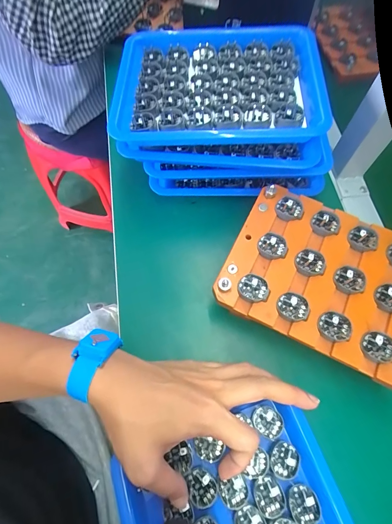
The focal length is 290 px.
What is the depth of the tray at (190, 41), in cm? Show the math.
Opposite edges: (109, 107), (329, 102)
True size ≈ 23.7 cm
Size in pixels = √((329 - 109)² + (107 - 102)²) = 220 px
Distance from the camera = focal length · true size / size in pixels = 290 · 23.7 / 220 = 31.2 cm
